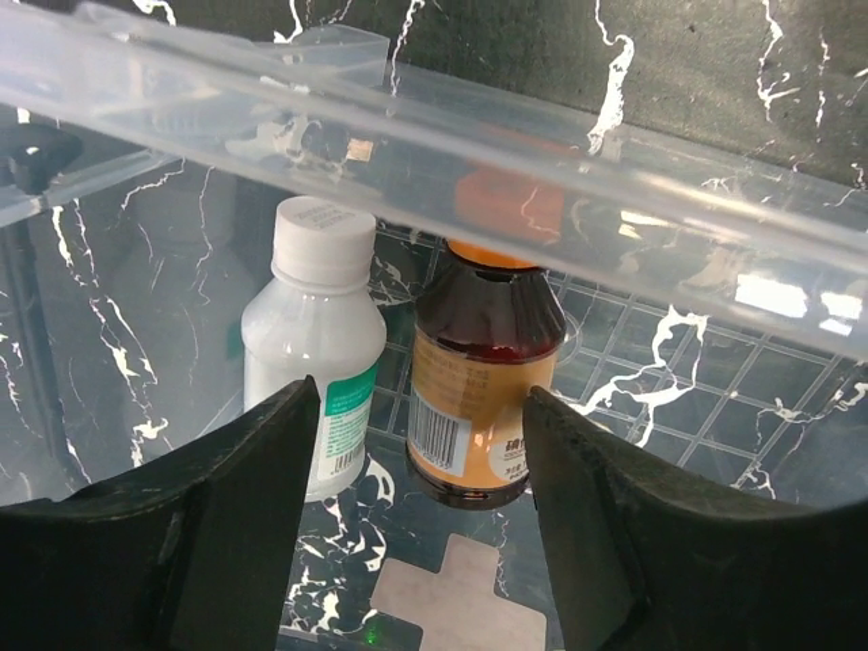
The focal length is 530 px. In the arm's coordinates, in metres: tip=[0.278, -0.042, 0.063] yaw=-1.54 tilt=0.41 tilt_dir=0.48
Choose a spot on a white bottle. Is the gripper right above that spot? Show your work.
White bottle: at (315, 324)
Going straight down, the gripper lands at: (421, 387)
Error right in the picture ≈ -0.033 m
Error up in the picture ≈ 0.014 m
Picture right, in the arm's axes = (cos(yaw), sin(yaw)) = (cos(-1.54), sin(-1.54)) = (0.031, -1.000)
Picture up, in the arm's axes = (-sin(yaw), cos(yaw)) = (1.000, 0.031)
Move = error right * picture right + error up * picture up = -0.033 * (0.031, -1.000) + 0.014 * (1.000, 0.031) = (0.013, 0.033) m
Target = tip + move = (0.278, -0.042) + (0.013, 0.033) = (0.291, -0.009) m
Distance to move = sqrt(0.013^2 + 0.033^2) = 0.035 m
Lined up (within 0.02 m)? 0.035 >= 0.02, so no
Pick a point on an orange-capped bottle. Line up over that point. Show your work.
Orange-capped bottle: at (490, 318)
Going straight down, the gripper lands at: (421, 387)
Error right in the picture ≈ 0.019 m
Error up in the picture ≈ 0.022 m
Picture right, in the arm's axes = (cos(yaw), sin(yaw)) = (cos(-1.54), sin(-1.54)) = (0.031, -1.000)
Picture up, in the arm's axes = (-sin(yaw), cos(yaw)) = (1.000, 0.031)
Move = error right * picture right + error up * picture up = 0.019 * (0.031, -1.000) + 0.022 * (1.000, 0.031) = (0.023, -0.018) m
Target = tip + move = (0.278, -0.042) + (0.023, -0.018) = (0.301, -0.060) m
Distance to move = sqrt(0.023^2 + (-0.018)^2) = 0.029 m
Lined up to begin with (within 0.02 m)? 0.029 >= 0.02, so no
